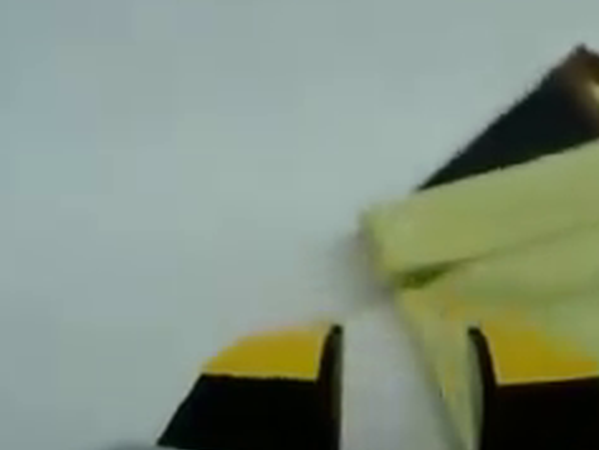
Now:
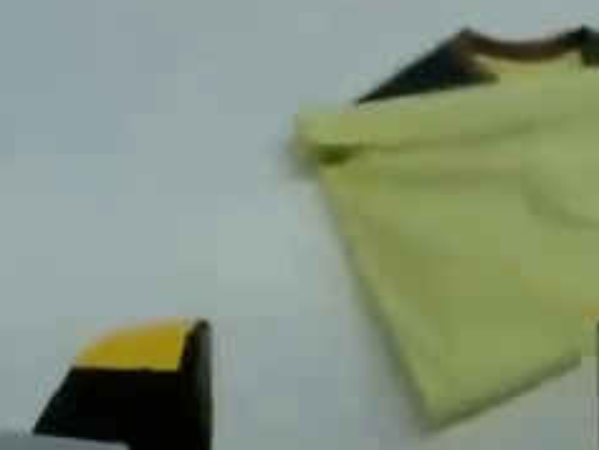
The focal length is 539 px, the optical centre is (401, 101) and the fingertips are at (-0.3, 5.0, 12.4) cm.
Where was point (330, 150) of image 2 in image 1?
[418, 270]
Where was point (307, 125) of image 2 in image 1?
[381, 233]
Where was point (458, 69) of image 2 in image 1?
[575, 107]
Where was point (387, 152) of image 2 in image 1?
[496, 259]
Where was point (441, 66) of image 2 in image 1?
[553, 104]
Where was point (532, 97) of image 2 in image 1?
out of view
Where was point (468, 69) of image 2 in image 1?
[586, 107]
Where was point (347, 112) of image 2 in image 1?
[435, 199]
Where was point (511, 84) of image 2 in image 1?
out of view
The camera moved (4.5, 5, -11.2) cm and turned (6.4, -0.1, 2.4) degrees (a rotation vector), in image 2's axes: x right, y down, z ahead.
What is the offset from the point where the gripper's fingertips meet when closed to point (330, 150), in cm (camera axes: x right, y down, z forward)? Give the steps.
Same point in image 1: (418, 270)
Lens distortion: small
Without the rotation = (418, 270) rotated by (-6.4, 0.1, -2.4) degrees = (428, 338)
Parallax in y = 338 - 150 = 188 px
Pixels from centre = 338 - 101 = 237 px
Depth = (focal length · move down - pixels from centre · move ahead) / parallax = (539 · 5 - 237 · (-11.2)) / 188 = (2695 - (-2654.4)) / 188 = 5349.4 / 188 = 28.5 cm
Right of the camera = (x - centre x) · depth / focal length = (330 - 401) · 28.5 / 539 = -3.8 cm
Down from the camera = (y - centre y) · depth / focal length = (150 - 101) · 28.5 / 539 = 2.6 cm
From the fingertips = (right, down, depth) - fingertips = (-3.8, 2.6, 28.5) - (-0.3, 5.0, 12.4) = (-3.5, -2.4, 16.1) cm
Between the fingers? no
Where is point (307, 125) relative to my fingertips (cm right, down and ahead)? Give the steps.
Same point in image 1: (381, 233)
Lens distortion: small
Without the rotation = (381, 233) rotated by (-6.4, 0.1, -2.4) degrees = (388, 300)
Parallax in y = 300 - 125 = 175 px
Pixels from centre = 300 - 101 = 199 px
Depth = (focal length · move down - pixels from centre · move ahead) / parallax = (539 · 5 - 199 · (-11.2)) / 175 = (2695 - (-2228.8)) / 175 = 4923.8 / 175 = 28.1 cm
Right of the camera = (x - centre x) · depth / focal length = (307 - 401) · 28.1 / 539 = -4.9 cm
Down from the camera = (y - centre y) · depth / focal length = (125 - 101) · 28.1 / 539 = 1.3 cm
From the fingertips = (right, down, depth) - fingertips = (-4.9, 1.3, 28.1) - (-0.3, 5.0, 12.4) = (-4.6, -3.7, 15.7) cm
Between the fingers? no
